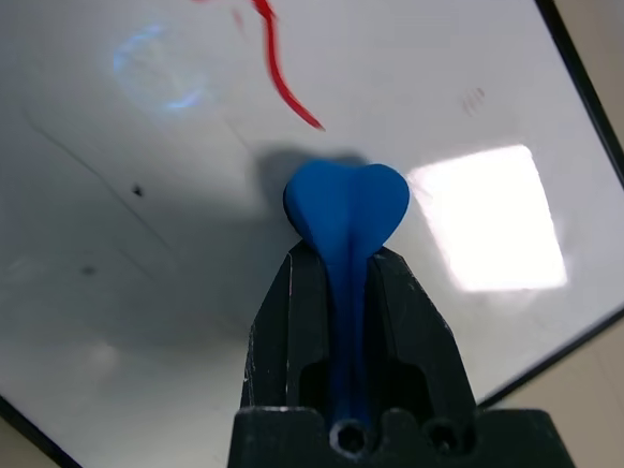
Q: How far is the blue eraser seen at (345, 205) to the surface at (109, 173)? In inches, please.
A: From the blue eraser seen at (345, 205) to the surface at (109, 173) it is 2.5 inches.
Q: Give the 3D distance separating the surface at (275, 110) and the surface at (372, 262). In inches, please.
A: The distance separating the surface at (275, 110) and the surface at (372, 262) is roughly 1.9 inches.
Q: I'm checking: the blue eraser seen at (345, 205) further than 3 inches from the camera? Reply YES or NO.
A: YES
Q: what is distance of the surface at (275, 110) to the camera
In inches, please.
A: From the lens, the surface at (275, 110) is about 4.5 inches away.
